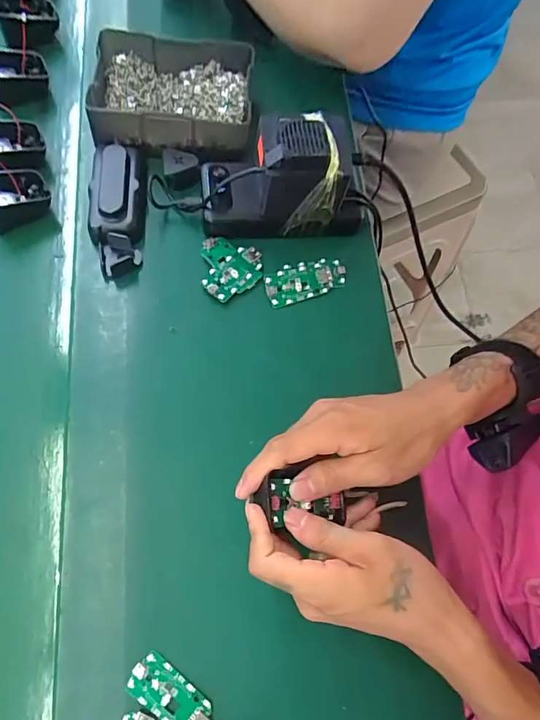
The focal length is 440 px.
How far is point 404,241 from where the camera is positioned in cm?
89.3

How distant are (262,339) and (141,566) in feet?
0.748

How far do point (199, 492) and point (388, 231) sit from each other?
665 millimetres

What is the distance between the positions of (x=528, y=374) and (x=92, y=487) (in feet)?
1.137

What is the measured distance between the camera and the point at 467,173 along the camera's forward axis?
2.953 ft

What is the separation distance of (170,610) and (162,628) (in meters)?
0.014

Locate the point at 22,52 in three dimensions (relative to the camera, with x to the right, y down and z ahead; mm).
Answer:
(-274, -321, 529)

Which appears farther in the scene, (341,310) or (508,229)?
(508,229)

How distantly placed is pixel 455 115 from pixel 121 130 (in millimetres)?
492

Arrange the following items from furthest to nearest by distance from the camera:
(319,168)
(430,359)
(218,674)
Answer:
(430,359), (319,168), (218,674)

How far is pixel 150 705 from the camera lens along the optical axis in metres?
0.255

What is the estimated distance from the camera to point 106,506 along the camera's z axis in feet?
1.054

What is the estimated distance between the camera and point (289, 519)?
10.85 inches

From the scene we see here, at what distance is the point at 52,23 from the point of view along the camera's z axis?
0.568 metres

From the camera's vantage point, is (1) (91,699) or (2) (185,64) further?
(2) (185,64)

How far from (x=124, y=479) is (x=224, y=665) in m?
0.162

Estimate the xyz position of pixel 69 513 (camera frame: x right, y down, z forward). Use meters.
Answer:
(-0.161, 0.124, 0.317)

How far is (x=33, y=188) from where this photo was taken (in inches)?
18.07

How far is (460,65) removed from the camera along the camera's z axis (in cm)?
68.2

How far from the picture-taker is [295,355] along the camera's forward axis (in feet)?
1.378

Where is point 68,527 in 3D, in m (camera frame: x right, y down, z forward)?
(-0.160, 0.134, 0.312)

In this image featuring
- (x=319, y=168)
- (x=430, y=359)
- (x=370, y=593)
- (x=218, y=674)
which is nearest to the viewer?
(x=370, y=593)

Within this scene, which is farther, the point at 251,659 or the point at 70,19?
the point at 70,19
